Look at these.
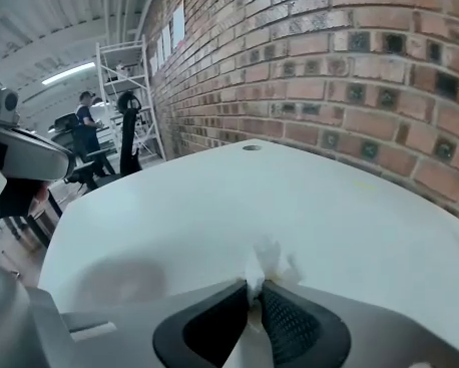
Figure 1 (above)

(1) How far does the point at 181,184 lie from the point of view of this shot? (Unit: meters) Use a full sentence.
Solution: Seen from the camera, the point at 181,184 lies at a depth of 0.286 m.
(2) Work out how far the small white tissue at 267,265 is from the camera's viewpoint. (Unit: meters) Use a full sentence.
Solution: The small white tissue at 267,265 is at a depth of 0.120 m.
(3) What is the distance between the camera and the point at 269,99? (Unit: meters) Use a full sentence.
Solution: The distance from the camera to the point at 269,99 comes out to 0.449 m.
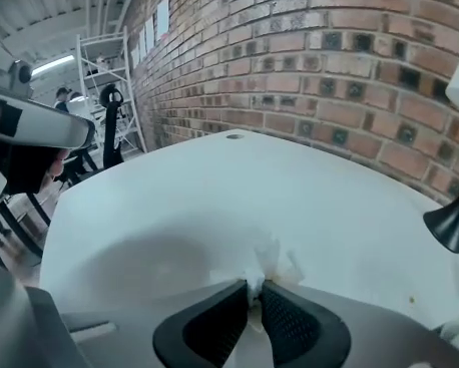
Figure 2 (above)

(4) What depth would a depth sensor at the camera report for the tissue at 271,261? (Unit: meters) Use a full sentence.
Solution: From the viewpoint of this photo, the tissue at 271,261 is 0.125 m away.
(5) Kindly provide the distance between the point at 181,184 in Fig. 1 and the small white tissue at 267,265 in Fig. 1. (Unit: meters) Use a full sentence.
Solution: The straight-line distance between the point at 181,184 in Fig. 1 and the small white tissue at 267,265 in Fig. 1 is 0.219 m.
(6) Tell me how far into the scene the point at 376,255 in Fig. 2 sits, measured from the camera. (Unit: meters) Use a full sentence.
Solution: The distance between the lens and the point at 376,255 in Fig. 2 is 0.104 m.
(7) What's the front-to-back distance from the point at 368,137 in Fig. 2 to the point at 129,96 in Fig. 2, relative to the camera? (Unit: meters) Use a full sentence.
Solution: Seen from the camera, the point at 129,96 in Fig. 2 lies further off than the point at 368,137 in Fig. 2 by about 1.501 m.
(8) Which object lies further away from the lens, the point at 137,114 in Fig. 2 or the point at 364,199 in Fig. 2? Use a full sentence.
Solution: In terms of distance to the camera, between the point at 137,114 in Fig. 2 and the point at 364,199 in Fig. 2 the larger belongs to the point at 137,114 in Fig. 2.
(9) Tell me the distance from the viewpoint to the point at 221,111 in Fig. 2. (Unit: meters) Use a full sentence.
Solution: The point at 221,111 in Fig. 2 appears at a camera distance of 0.648 m.
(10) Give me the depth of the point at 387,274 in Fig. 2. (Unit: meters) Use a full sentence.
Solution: The picture puts the point at 387,274 in Fig. 2 at a depth of 0.083 m.
